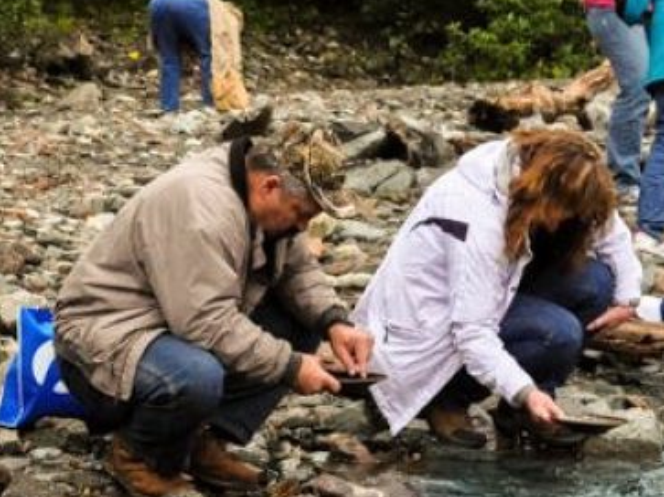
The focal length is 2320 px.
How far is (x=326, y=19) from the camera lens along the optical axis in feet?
99.0

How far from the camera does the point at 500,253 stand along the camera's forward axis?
8616mm

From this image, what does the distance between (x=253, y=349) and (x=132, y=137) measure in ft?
32.6

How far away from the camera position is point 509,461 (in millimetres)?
9131

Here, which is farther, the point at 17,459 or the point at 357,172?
the point at 357,172

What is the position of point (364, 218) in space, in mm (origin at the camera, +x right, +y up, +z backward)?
(197, 184, -14229)

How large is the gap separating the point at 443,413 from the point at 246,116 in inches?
366

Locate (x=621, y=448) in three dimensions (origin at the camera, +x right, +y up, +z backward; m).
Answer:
(1.11, -0.77, -9.15)

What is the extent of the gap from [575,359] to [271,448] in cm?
123

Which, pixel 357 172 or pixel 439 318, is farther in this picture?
pixel 357 172

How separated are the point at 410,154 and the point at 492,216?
7417 mm

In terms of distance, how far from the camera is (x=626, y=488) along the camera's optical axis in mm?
8736

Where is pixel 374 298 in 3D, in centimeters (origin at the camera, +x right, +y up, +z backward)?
(16, -19, -890)

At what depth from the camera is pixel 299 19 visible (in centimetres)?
2986

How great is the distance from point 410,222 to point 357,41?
21.0m

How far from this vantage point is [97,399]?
824 centimetres

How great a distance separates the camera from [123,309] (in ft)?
26.5

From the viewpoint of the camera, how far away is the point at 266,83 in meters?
26.3

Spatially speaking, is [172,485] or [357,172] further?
[357,172]

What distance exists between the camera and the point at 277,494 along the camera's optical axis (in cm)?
850

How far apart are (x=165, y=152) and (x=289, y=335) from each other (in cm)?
839
